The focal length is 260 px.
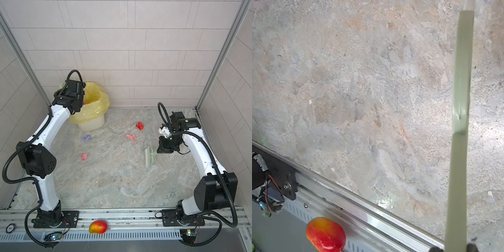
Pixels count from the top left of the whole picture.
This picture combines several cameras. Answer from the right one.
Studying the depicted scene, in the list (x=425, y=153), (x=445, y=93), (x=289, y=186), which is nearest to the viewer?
(x=445, y=93)

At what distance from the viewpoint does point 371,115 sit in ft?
1.220

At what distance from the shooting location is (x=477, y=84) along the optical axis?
0.250 metres

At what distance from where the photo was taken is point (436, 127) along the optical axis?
30.2cm

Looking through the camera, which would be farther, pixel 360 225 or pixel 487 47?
pixel 360 225

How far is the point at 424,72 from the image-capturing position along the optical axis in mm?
290

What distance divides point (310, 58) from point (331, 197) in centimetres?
22.8

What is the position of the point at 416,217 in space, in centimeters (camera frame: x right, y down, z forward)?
(6.0, 12.4, 37.8)

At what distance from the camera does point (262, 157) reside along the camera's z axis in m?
0.604

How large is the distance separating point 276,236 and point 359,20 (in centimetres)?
57.8

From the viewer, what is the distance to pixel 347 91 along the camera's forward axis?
388 mm

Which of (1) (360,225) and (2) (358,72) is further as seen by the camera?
(1) (360,225)

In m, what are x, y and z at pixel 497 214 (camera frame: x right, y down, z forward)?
(0.139, 0.098, 0.283)

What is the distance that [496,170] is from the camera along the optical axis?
266mm

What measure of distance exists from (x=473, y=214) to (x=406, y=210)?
0.364ft

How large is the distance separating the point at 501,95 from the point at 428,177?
146 mm

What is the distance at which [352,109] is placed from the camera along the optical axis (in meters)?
0.392
